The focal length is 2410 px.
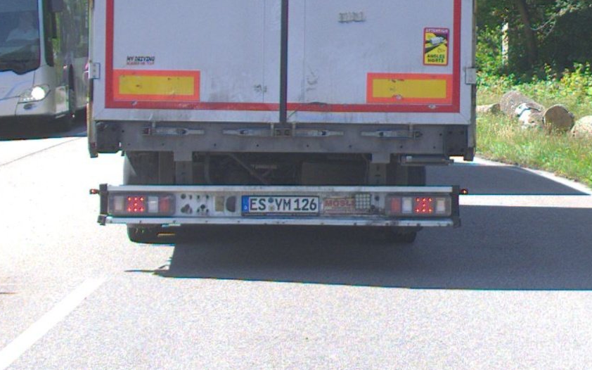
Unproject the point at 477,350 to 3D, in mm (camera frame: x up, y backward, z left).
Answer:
(-844, -12338, -929)

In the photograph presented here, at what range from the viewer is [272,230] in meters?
15.7

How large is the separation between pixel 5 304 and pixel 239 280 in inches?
79.8

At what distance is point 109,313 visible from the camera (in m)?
13.8

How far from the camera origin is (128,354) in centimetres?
1204

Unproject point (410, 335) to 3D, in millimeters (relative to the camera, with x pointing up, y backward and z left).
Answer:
(-797, -12905, -612)

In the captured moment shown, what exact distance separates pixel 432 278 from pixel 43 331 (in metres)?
3.82

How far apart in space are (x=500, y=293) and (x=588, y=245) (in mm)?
3376

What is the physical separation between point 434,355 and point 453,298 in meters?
2.87

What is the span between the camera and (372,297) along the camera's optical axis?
49.5ft

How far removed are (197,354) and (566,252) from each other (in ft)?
22.0

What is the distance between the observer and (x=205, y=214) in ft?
51.7

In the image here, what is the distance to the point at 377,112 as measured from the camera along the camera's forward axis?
50.5 feet

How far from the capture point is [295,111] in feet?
50.5

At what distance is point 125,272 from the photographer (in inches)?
634

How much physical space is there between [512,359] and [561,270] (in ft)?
15.5

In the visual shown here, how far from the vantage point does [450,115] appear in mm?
15399

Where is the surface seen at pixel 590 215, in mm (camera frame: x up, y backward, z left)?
(-277, -21847, -2683)
